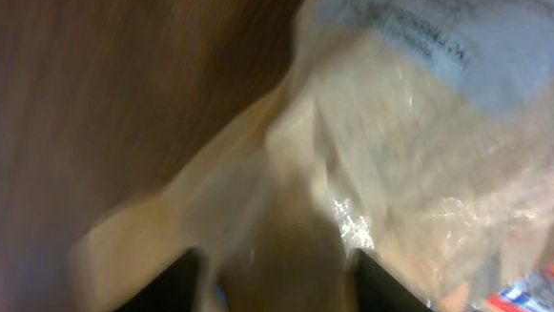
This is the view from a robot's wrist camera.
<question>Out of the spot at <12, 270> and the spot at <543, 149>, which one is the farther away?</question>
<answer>Probably the spot at <12, 270>.</answer>
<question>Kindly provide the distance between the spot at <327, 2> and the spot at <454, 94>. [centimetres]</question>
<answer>7.9 cm or so.</answer>
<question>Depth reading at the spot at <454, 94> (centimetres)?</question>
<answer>It's roughly 14.6 cm from the lens.</answer>
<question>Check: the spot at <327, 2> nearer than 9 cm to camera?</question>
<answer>No.</answer>
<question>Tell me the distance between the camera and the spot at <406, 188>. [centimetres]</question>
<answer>15.7 cm.</answer>
